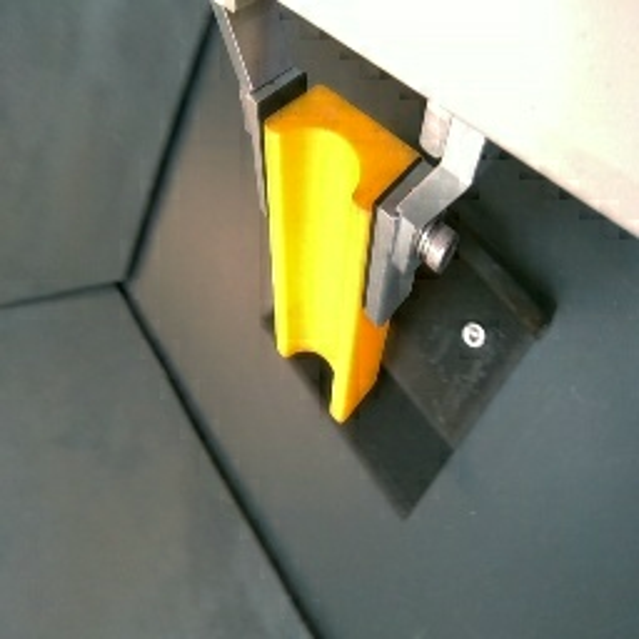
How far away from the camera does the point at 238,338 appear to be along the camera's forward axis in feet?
1.01

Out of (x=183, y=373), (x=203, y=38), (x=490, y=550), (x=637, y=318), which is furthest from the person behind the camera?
(x=183, y=373)

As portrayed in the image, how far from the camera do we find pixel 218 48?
30.1cm

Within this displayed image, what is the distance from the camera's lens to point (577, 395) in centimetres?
18.6

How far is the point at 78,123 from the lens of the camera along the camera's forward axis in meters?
0.32

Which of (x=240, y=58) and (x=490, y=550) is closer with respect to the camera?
(x=240, y=58)

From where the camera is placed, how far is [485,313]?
0.20m

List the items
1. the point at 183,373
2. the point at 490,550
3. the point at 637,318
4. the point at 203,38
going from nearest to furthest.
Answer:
the point at 637,318 → the point at 490,550 → the point at 203,38 → the point at 183,373

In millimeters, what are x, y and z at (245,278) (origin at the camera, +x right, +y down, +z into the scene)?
(-51, -24, 300)

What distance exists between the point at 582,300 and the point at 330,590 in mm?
209

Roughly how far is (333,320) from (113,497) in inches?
9.15

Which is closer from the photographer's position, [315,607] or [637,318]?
[637,318]

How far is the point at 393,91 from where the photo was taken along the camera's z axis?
228 millimetres

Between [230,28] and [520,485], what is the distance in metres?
0.21

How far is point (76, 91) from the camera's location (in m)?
0.31

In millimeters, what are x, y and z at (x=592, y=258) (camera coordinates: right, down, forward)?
(131, -21, 180)

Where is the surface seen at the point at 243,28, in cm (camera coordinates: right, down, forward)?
(-2.2, -7.1, 12.5)

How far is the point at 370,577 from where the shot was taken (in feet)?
0.83

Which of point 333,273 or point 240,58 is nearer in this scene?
point 240,58

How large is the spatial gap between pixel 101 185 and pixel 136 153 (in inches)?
1.61

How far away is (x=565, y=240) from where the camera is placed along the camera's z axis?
18.6 centimetres

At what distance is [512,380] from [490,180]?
0.08 meters

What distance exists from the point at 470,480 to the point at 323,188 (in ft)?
0.49
